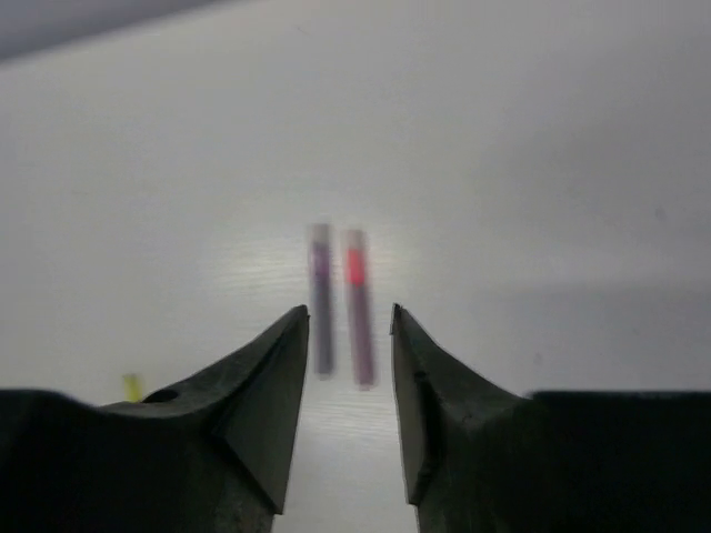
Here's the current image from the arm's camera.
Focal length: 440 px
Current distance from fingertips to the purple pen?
Around 0.205 m, I'd say.
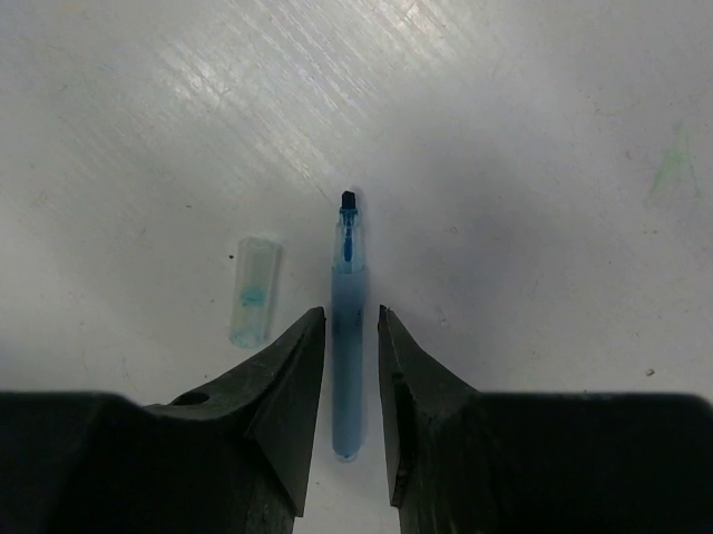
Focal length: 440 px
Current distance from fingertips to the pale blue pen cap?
Around 0.037 m, I'd say.
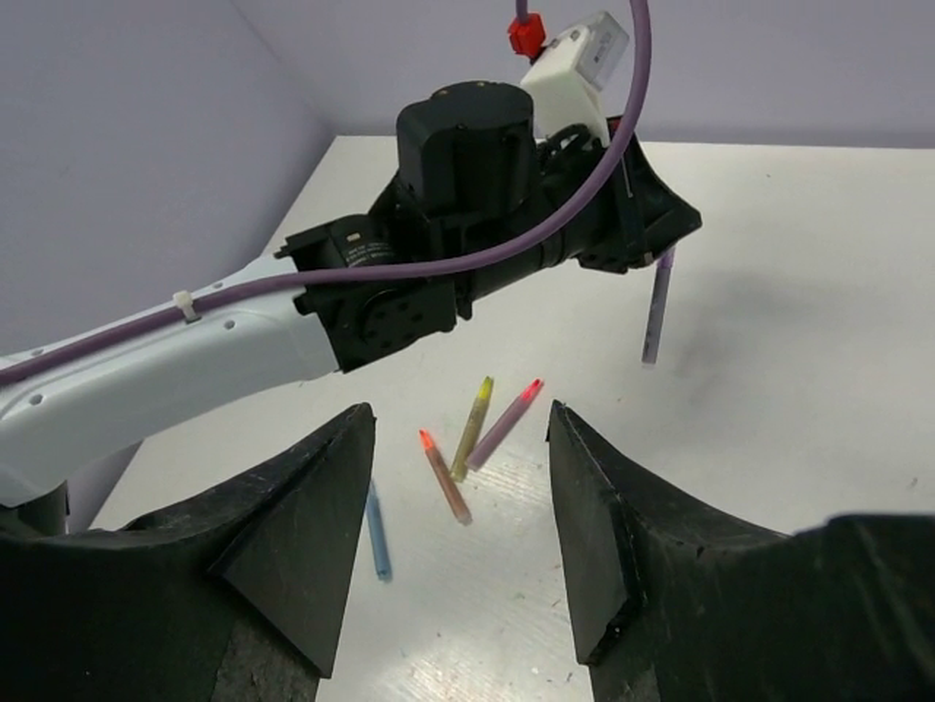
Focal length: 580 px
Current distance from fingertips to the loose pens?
Around 0.413 m, I'd say.
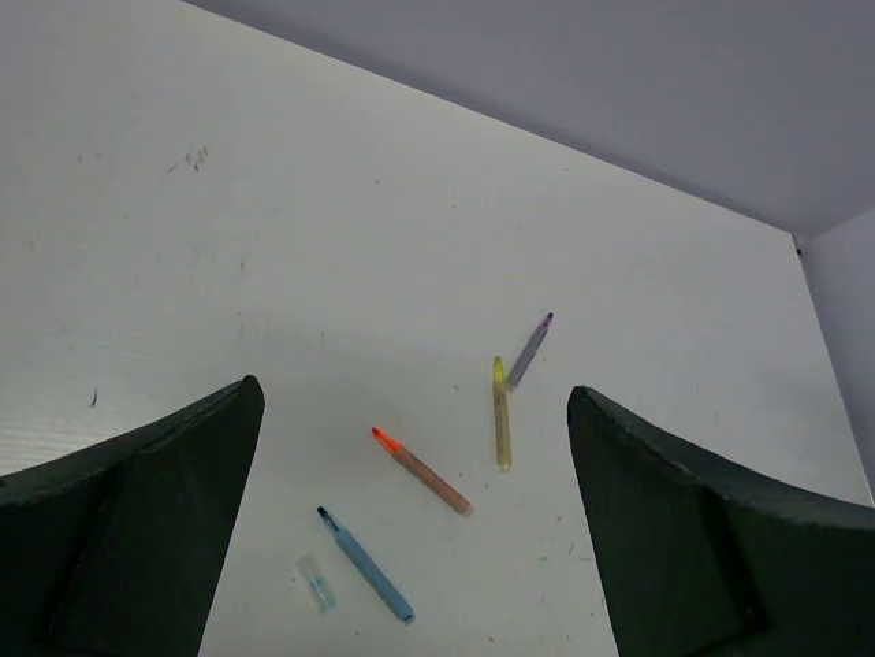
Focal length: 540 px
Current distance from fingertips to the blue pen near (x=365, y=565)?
Around 0.289 m, I'd say.
